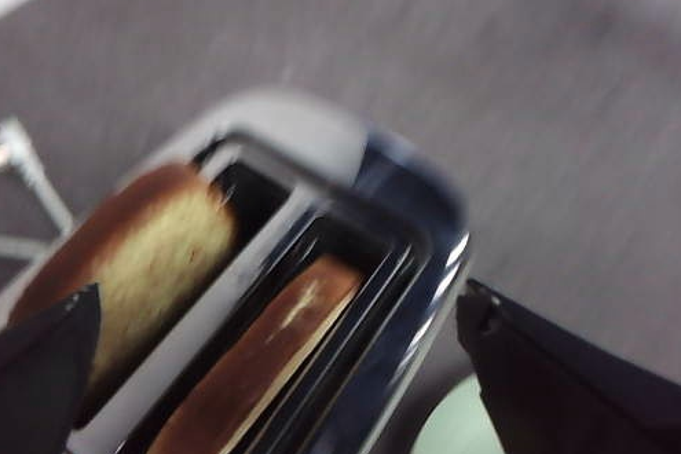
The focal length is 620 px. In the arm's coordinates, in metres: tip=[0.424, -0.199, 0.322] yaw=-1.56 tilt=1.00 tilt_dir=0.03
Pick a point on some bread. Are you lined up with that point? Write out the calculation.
Bread: at (218, 413)
Where the gripper would land if lowered vertically: (291, 453)
Gap right in the picture ~ -0.025 m
Gap up in the picture ~ 0.006 m
Picture right, in the arm's axes = (cos(yaw), sin(yaw)) = (cos(-1.56), sin(-1.56)) = (0.011, -1.000)
Picture up, in the arm's axes = (-sin(yaw), cos(yaw)) = (1.000, 0.011)
Move = gap right * picture right + gap up * picture up = -0.025 * (0.011, -1.000) + 0.006 * (1.000, 0.011) = (0.006, 0.025) m
Goal = tip + move = (0.424, -0.199) + (0.006, 0.025) = (0.430, -0.174) m
Distance to move = sqrt(0.006**2 + 0.025**2) = 0.026 m
Lined up (within 0.02 m)? 0.026 >= 0.02, so no
